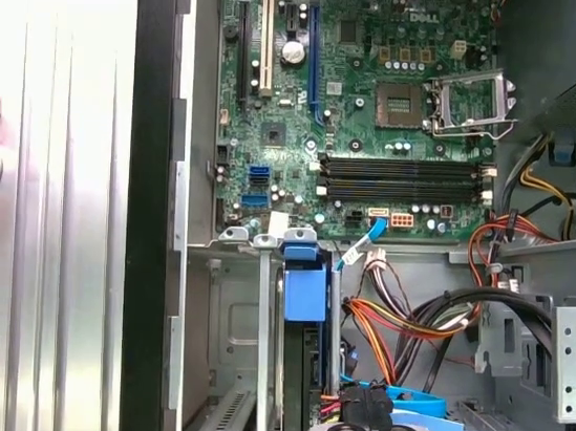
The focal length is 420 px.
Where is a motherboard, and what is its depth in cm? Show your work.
Pixel: (355, 100)
Edges: (218, 118), (500, 118)
Apparent span = 500 - 218 = 282 px
Real span: about 24.2 cm
Distance = focal length * real span / apparent span = 420 * 24.2 / 282 = 36.0 cm
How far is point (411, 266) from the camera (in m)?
0.373
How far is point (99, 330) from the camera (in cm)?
36.2
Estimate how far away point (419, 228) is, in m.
0.363
